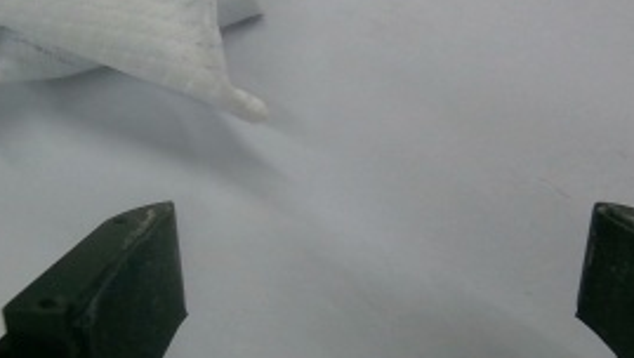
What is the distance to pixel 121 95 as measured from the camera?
0.188m

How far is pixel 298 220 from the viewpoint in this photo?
0.489 feet

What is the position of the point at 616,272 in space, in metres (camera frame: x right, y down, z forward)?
(0.051, 0.016, 0.083)

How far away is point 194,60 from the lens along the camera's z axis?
5.76 inches

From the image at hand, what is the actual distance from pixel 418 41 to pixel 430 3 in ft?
0.071

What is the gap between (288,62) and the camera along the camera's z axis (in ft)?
0.617

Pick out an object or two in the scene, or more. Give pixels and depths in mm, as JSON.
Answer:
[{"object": "cloth", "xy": [78, 3], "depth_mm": 157}]

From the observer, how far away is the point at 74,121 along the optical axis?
0.184 m

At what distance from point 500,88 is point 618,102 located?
0.037m

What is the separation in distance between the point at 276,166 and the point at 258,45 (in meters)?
0.057

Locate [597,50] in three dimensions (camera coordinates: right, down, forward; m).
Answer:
(0.096, -0.044, 0.172)

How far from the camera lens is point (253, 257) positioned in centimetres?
14.4

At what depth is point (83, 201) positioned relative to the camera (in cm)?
16.3

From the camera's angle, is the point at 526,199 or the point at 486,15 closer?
the point at 526,199

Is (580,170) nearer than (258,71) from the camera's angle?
Yes

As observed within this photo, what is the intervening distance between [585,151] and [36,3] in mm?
168

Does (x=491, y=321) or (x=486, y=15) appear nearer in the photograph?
(x=491, y=321)

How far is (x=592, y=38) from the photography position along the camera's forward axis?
6.93 inches
